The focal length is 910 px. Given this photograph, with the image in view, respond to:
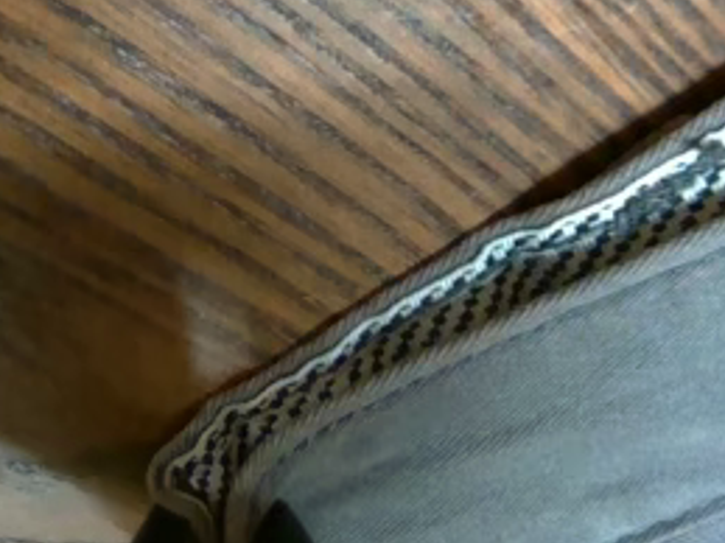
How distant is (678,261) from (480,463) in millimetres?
30

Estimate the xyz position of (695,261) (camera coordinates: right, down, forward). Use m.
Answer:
(0.033, -0.001, 0.097)

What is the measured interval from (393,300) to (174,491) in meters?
0.03

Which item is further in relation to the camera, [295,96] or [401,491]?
[401,491]

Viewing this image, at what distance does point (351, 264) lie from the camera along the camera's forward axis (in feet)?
0.27

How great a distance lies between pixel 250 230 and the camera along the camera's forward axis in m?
0.08

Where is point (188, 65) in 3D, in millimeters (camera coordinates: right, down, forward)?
(-13, -16, 68)

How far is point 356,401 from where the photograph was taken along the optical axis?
9.2 centimetres

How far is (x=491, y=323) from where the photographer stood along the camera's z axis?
3.65 inches

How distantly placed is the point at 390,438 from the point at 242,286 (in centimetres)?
2.7

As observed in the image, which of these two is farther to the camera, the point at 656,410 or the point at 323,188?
the point at 656,410

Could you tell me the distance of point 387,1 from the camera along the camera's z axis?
7.0 centimetres

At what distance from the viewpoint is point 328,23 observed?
0.228 feet

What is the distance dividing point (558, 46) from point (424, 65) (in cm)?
1.1

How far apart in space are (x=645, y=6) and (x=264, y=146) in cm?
3.3

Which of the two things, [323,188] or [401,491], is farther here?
[401,491]

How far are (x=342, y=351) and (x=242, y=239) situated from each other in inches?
0.66

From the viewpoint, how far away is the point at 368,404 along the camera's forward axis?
93mm

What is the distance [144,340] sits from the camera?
0.267 ft

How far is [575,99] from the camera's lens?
0.08 metres

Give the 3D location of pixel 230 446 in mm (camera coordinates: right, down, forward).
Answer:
(-13, 17, 91)
